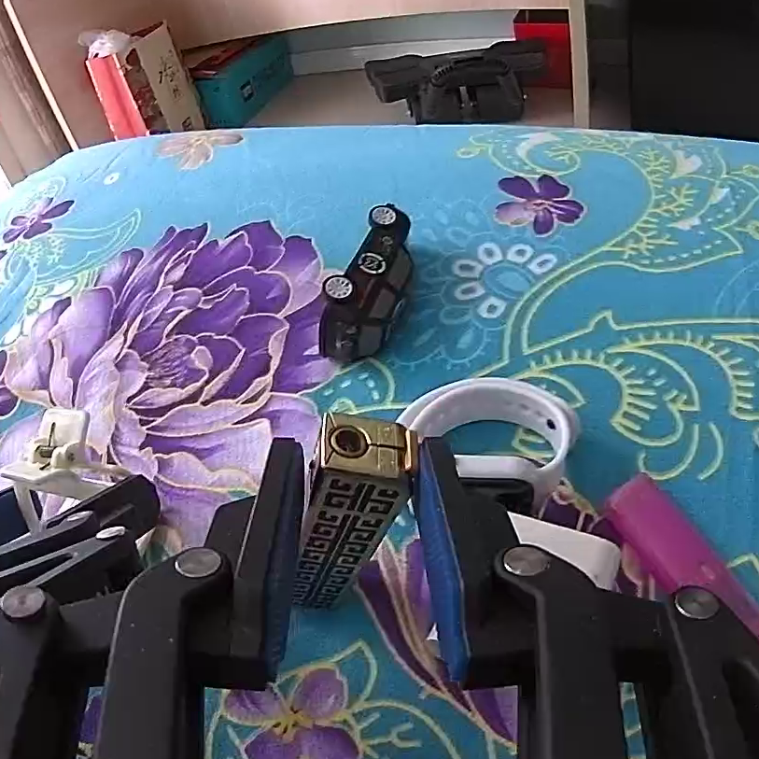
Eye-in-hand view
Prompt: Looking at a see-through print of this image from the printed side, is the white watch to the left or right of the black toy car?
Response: Right

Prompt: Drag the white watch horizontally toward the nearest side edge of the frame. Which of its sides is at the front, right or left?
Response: Right

